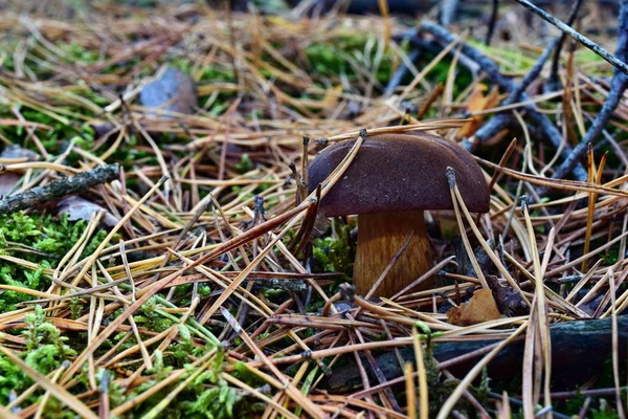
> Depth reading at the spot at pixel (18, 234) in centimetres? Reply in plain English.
From where the picture was taken, the spot at pixel (18, 234) is about 27.0 cm away.
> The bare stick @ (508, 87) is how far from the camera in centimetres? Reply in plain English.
In camera coordinates, the bare stick @ (508, 87) has a depth of 35.3 cm.
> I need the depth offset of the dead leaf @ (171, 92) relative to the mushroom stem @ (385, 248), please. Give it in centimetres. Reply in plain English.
The range offset of the dead leaf @ (171, 92) beyond the mushroom stem @ (385, 248) is 13.4 cm.
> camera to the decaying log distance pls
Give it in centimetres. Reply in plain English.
In this image, the depth of the decaying log is roughly 21.8 cm.
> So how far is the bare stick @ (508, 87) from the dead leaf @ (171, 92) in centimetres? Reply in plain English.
Taking depth into account, the bare stick @ (508, 87) and the dead leaf @ (171, 92) are 17.2 cm apart.
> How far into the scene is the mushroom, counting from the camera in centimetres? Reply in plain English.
The camera sees the mushroom at a depth of 23.0 cm.
